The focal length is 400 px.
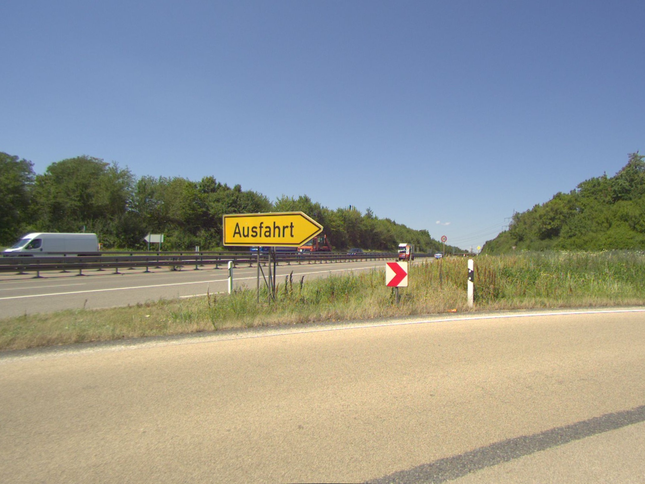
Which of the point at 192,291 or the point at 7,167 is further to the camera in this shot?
the point at 7,167

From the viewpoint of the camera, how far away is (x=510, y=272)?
13.9 m

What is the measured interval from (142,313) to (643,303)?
1135 centimetres

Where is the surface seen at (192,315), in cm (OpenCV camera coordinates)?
(-282, 154, 869)

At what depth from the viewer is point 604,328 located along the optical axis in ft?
21.3

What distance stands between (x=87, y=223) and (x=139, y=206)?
26.5 feet

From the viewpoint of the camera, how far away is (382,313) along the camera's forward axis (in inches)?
309

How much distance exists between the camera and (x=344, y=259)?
50.3 meters

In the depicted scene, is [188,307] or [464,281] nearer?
[188,307]

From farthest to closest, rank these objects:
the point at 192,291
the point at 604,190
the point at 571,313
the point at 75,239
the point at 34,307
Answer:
1. the point at 604,190
2. the point at 75,239
3. the point at 192,291
4. the point at 34,307
5. the point at 571,313

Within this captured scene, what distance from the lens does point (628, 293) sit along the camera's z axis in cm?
1073

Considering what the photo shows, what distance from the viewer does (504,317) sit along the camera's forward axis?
716 centimetres

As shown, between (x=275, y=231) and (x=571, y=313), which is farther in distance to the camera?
(x=275, y=231)

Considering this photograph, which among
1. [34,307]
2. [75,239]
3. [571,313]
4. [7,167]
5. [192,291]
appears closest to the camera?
[571,313]

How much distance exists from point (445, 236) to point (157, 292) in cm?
3262

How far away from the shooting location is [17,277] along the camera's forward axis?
1794 cm

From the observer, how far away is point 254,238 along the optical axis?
953cm

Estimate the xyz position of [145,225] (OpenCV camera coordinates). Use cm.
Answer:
(-2823, -257, 6382)

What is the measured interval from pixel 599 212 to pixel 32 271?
261 ft

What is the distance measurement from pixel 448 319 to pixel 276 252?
100ft

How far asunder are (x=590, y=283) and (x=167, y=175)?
71.1 m

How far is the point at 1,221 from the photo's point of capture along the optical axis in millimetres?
56976

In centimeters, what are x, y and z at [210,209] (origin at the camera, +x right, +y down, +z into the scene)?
(-1936, -539, 6915)
